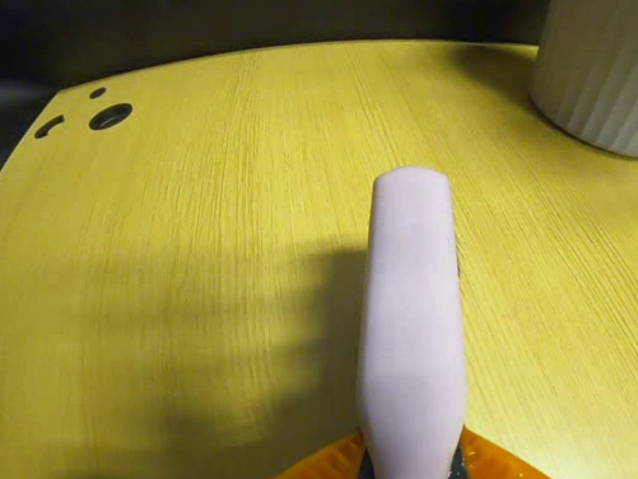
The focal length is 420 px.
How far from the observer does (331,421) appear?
0.167 meters

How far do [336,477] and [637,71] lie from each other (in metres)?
0.337

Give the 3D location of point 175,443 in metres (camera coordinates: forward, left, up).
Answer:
(0.164, 0.075, -0.106)

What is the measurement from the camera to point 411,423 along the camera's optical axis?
0.099 metres

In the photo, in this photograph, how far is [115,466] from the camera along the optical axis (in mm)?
155

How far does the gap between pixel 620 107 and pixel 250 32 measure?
356mm

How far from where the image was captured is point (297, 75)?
35.8 centimetres

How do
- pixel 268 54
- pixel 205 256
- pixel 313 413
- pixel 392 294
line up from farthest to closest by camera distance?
1. pixel 268 54
2. pixel 205 256
3. pixel 313 413
4. pixel 392 294

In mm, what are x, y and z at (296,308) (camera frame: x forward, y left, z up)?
(206, 13, -40)

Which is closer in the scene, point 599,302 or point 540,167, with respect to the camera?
point 599,302

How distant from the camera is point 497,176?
260 millimetres

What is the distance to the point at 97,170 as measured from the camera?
0.291 m

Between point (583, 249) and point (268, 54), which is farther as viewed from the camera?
point (268, 54)

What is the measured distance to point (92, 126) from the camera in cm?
33.1

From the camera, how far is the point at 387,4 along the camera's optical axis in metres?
0.355

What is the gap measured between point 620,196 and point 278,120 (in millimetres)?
275

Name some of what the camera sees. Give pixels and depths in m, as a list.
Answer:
- ribbed white garbage bin (632,52): 0.202 m
- small pale pink broom (410,321): 0.117 m
- yellow desktop (173,294): 0.217 m

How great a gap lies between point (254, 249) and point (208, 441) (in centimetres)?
12.1
